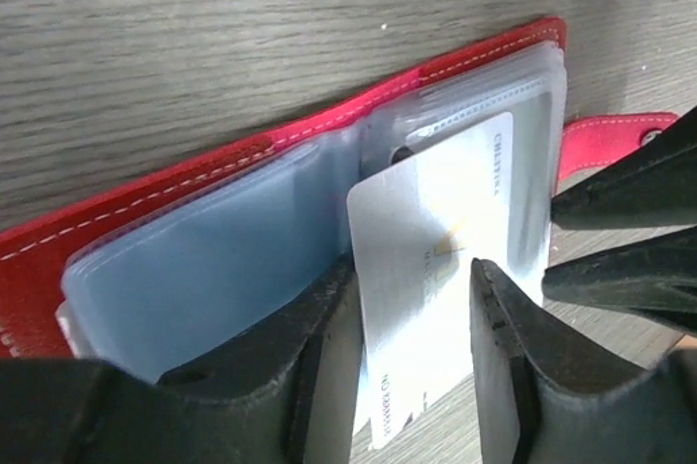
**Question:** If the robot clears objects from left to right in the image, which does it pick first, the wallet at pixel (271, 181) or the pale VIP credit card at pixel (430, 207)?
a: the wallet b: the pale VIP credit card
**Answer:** a: the wallet

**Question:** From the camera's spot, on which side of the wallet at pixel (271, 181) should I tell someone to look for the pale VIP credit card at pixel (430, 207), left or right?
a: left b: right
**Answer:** b: right

